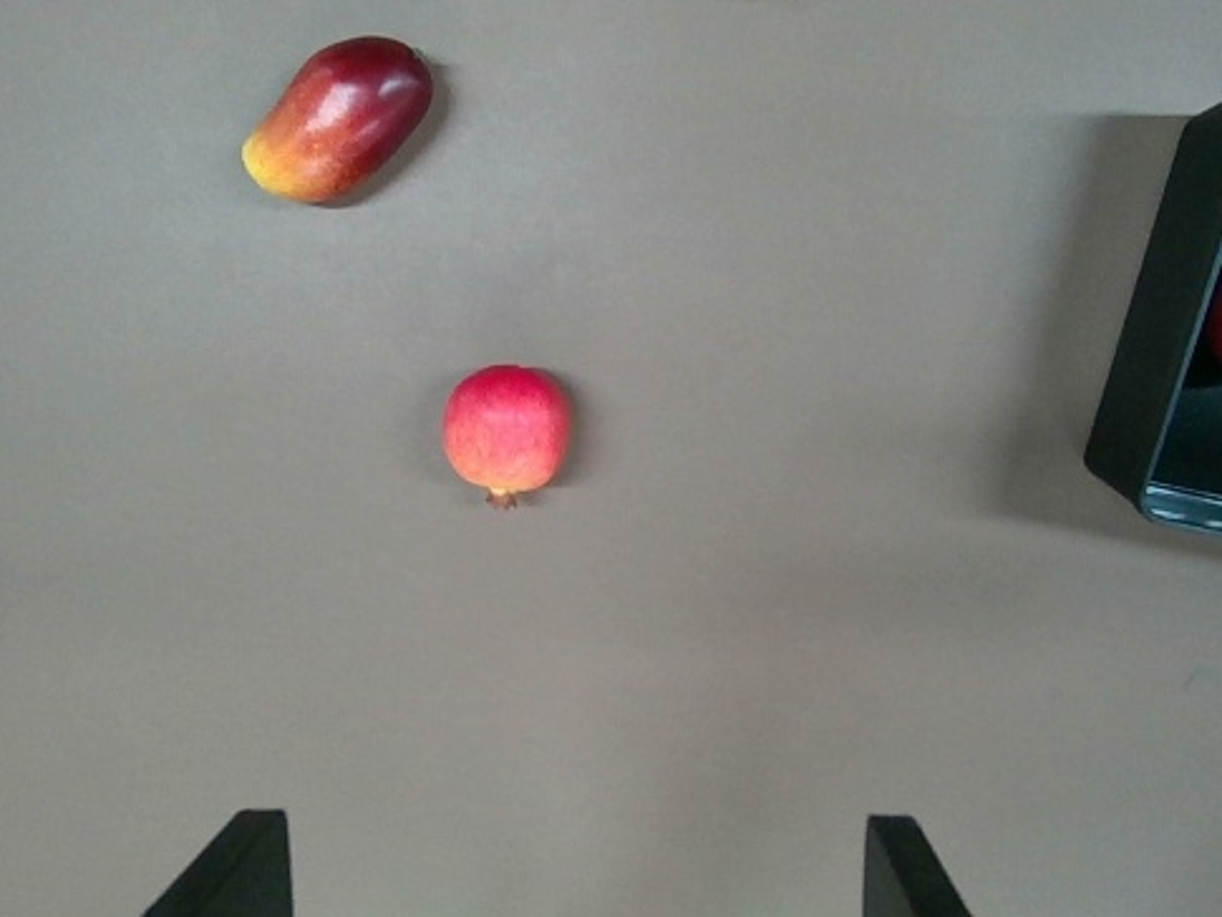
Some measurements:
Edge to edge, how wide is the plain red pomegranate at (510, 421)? 3.1 inches
